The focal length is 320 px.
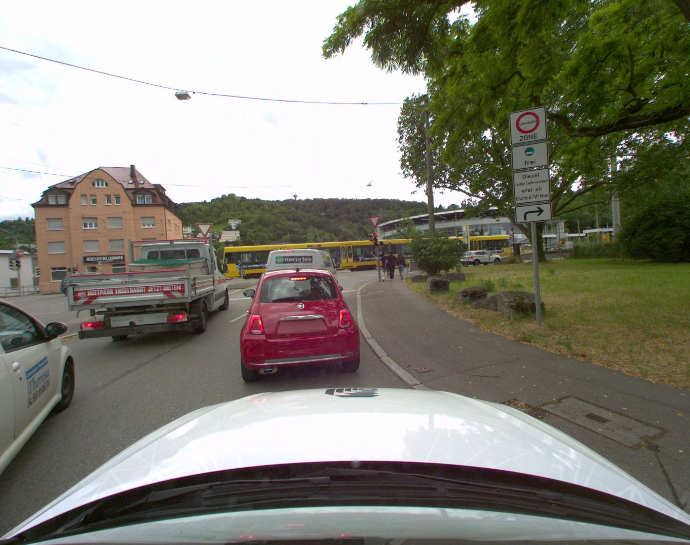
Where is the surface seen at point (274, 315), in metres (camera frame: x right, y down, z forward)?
(-0.92, 0.55, 4.20)

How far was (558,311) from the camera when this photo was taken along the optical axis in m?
6.86

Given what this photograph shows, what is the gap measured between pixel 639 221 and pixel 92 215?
5974cm

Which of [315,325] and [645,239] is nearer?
[315,325]

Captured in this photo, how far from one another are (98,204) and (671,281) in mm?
57245

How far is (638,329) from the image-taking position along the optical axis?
16.4 ft

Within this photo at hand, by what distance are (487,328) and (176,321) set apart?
20.6 feet

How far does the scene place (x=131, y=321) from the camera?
6518 millimetres

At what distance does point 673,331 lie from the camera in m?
4.78

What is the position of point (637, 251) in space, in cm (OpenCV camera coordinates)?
(1921, -137, 2087)

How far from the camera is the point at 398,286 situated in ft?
49.2

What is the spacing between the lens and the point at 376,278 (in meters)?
23.4

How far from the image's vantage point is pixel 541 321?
20.0 ft

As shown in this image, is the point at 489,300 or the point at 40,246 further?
the point at 40,246

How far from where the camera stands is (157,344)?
6.54m

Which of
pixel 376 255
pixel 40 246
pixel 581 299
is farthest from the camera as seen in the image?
pixel 40 246

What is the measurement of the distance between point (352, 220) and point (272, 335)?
3211 centimetres

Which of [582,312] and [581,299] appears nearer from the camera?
[582,312]

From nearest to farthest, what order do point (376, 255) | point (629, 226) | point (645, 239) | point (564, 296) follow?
1. point (564, 296)
2. point (645, 239)
3. point (629, 226)
4. point (376, 255)

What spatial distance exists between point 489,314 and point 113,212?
2086 inches

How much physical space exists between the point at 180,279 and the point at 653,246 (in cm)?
2516

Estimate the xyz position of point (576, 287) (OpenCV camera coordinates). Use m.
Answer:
(7.15, 0.46, 9.85)

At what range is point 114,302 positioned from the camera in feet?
20.3
